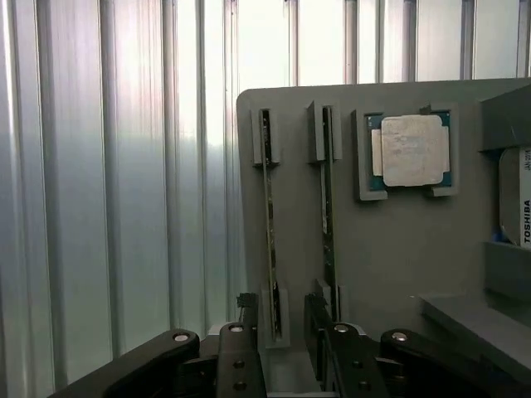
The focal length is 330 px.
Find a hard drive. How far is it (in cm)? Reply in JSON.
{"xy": [519, 195], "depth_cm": 19.2}
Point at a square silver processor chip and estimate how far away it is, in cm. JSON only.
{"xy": [411, 149], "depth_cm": 19.9}
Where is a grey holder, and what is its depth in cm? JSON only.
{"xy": [398, 256], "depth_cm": 21.5}
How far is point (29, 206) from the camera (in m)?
0.21
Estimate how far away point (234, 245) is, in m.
0.22
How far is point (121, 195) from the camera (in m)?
0.21
